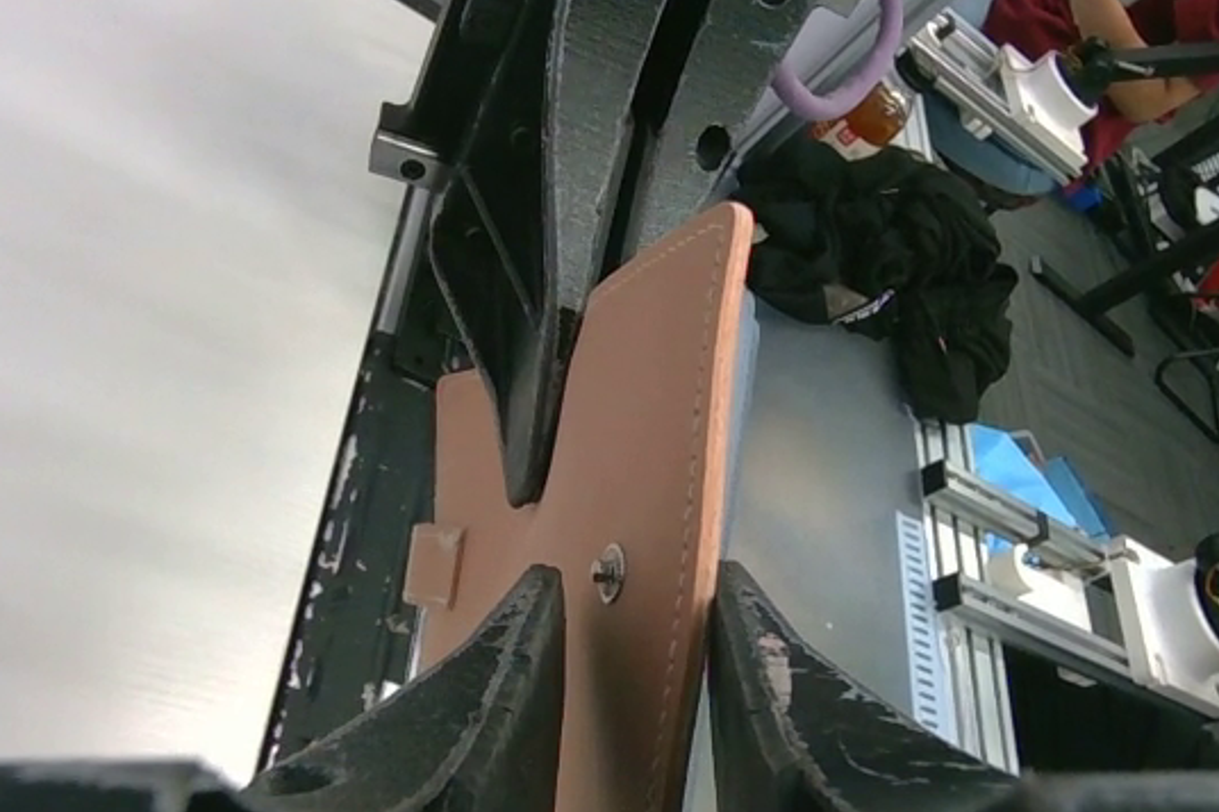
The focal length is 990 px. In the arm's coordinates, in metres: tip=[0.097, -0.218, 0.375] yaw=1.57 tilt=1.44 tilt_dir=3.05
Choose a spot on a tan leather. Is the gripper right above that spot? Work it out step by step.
Tan leather: at (633, 494)
Spot straight below the gripper: (632, 573)
Offset right in the picture ≈ -0.001 m
Offset up in the picture ≈ 0.013 m
Picture right, in the arm's axes = (cos(yaw), sin(yaw)) = (cos(1.57), sin(1.57)) = (0.001, 1.000)
Picture up, in the arm's axes = (-sin(yaw), cos(yaw)) = (-1.000, 0.001)
Move = offset right × picture right + offset up × picture up = -0.001 × (0.001, 1.000) + 0.013 × (-1.000, 0.001) = (-0.013, -0.001) m
Goal = tip + move = (0.097, -0.218) + (-0.013, -0.001) = (0.084, -0.219) m
Distance to move = √((-0.013)² + (-0.001)²) = 0.013 m
Lined up (within 0.02 m)? 0.013 < 0.02, so yes
